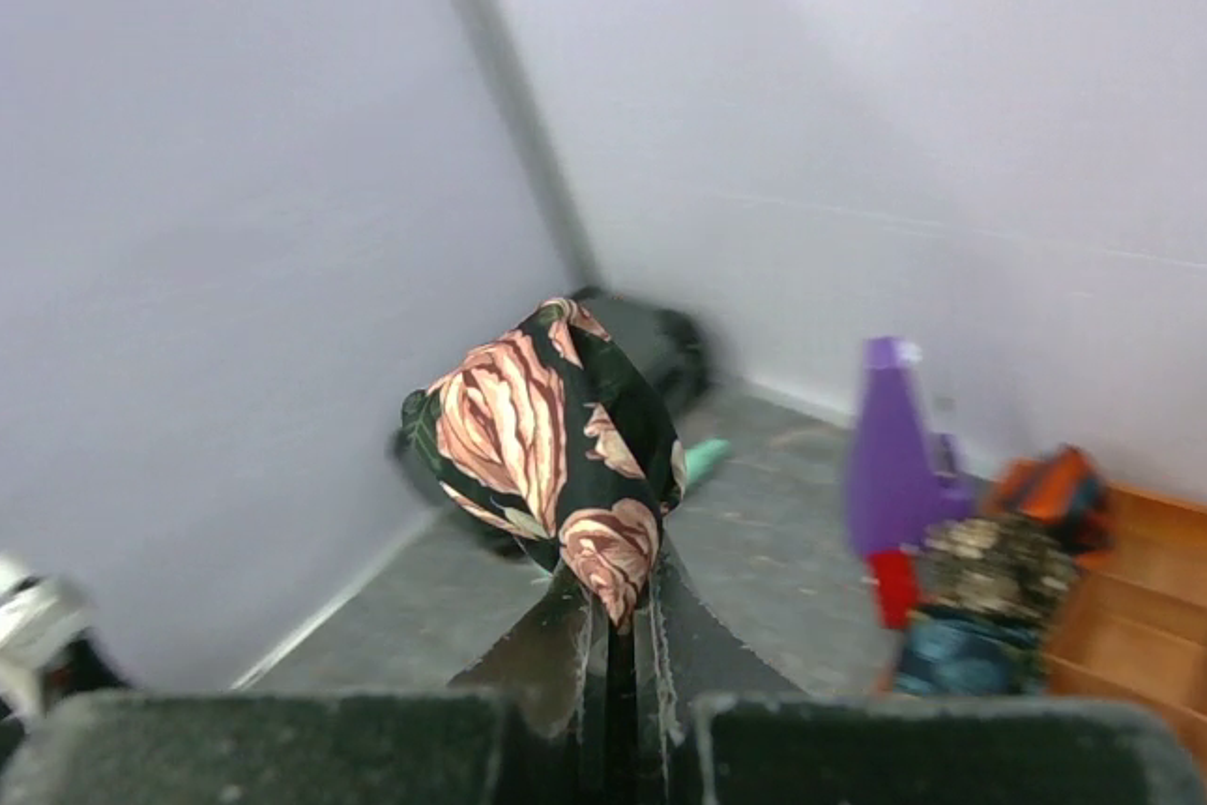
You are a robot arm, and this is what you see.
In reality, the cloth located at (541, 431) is 42mm wide.
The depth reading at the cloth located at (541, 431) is 116mm.
